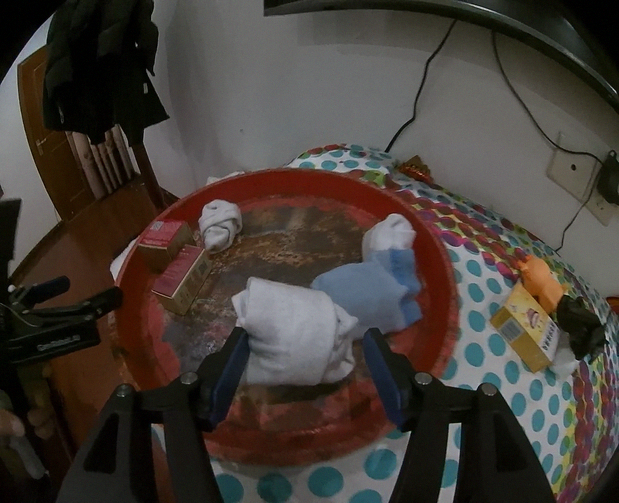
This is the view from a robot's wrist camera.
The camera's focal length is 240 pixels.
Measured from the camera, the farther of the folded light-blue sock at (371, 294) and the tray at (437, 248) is the tray.
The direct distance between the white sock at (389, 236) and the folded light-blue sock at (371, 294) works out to 63 mm.
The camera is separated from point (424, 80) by 249 mm.
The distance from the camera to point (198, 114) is 678 mm.
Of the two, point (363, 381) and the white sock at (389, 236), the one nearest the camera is point (363, 381).
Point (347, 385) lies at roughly 159 mm from the camera.
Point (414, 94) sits 289 mm from the camera.
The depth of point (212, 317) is 200 mm.
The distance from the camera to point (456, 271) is 230 mm.
